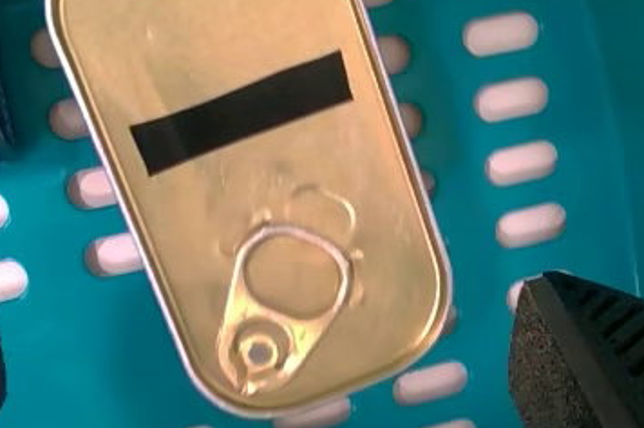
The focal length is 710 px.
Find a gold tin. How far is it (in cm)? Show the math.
Pixel: (210, 29)
Endpoints: (116, 192), (392, 94)
Span in the image = sqrt((392 - 116)^2 + (192 - 94)^2) = 293 px
Actual span ≈ 5.6 cm
Distance = focal length * actual span / span in the image = 710 * 5.6 / 293 = 13.6 cm
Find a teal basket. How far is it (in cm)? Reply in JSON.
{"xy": [625, 11], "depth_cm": 18.3}
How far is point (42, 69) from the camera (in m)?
0.17
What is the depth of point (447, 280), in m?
0.14
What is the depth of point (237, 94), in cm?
13.4
